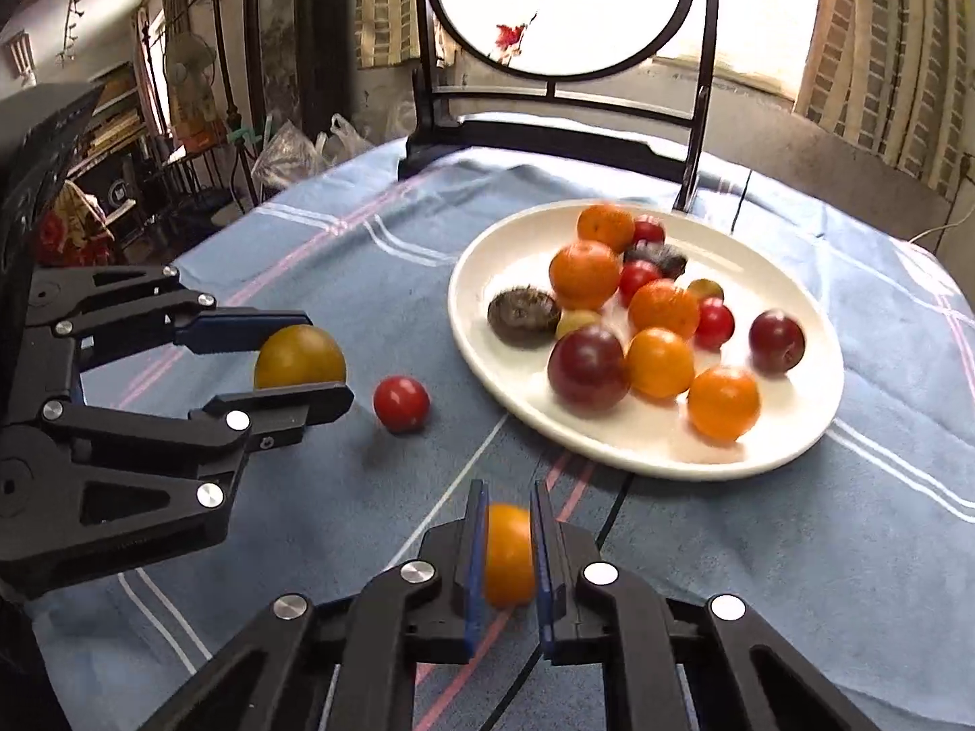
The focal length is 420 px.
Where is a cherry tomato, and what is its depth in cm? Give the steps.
Location: (399, 399)
Endpoints: (373, 404), (430, 404)
Apparent size = 430 - 373 = 57 px
Actual size ≈ 2.9 cm
Distance from the camera = focal length × actual size / apparent size = 420 × 2.9 / 57 = 21.4 cm
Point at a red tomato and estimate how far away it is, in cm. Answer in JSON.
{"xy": [635, 274], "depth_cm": 25.5}
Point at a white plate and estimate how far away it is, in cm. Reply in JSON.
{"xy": [643, 439], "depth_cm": 19.9}
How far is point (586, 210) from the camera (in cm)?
29.2
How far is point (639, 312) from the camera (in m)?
0.23
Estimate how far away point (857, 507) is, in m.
0.17
